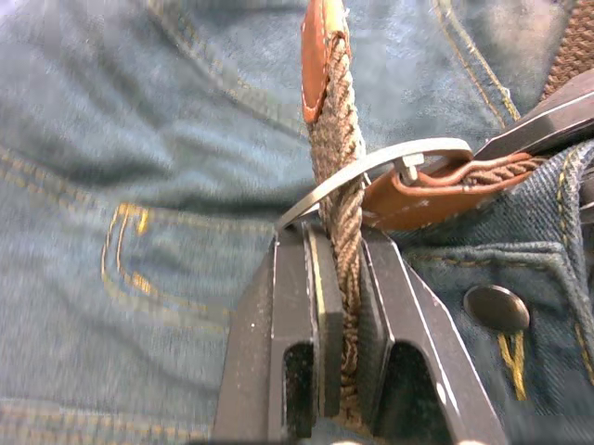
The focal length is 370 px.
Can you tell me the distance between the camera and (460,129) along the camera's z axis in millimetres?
173

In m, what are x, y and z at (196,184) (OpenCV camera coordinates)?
(-0.041, -0.015, 0.154)

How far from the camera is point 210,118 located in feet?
0.558

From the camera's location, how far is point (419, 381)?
56mm

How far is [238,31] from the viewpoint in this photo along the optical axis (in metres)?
0.185

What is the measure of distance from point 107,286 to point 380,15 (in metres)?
0.194

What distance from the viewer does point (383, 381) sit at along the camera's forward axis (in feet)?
0.201

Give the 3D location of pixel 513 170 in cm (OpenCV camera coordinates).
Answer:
(5.3, -1.2, 8.8)

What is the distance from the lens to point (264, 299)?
6.5 cm

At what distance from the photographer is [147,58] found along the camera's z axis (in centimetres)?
16.5

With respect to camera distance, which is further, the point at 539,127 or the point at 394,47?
the point at 394,47

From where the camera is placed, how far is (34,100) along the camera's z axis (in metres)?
0.147

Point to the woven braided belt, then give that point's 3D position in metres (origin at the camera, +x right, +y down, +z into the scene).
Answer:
(335, 158), at (0.008, -0.013, 0.076)

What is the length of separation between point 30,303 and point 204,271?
66 mm

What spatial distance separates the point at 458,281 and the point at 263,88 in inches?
5.12

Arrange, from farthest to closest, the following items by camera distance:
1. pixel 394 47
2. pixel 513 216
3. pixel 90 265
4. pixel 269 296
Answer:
pixel 394 47, pixel 90 265, pixel 513 216, pixel 269 296

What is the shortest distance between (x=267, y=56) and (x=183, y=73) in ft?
0.144

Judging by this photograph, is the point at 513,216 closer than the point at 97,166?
Yes
